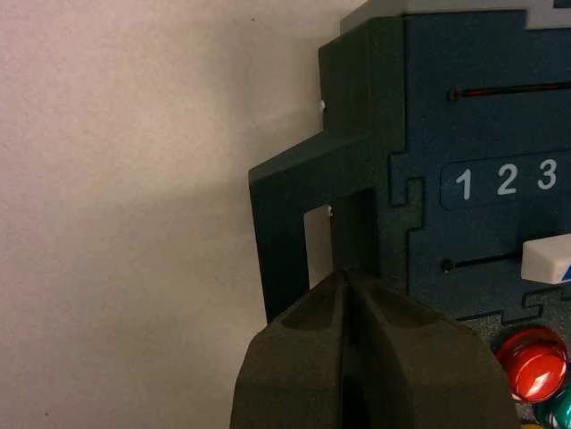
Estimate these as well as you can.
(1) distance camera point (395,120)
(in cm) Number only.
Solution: 9.5
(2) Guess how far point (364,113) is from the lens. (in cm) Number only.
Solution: 9.8
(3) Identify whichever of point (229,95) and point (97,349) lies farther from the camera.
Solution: point (97,349)
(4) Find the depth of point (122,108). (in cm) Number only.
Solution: 14.2
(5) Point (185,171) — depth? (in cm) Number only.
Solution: 15.0
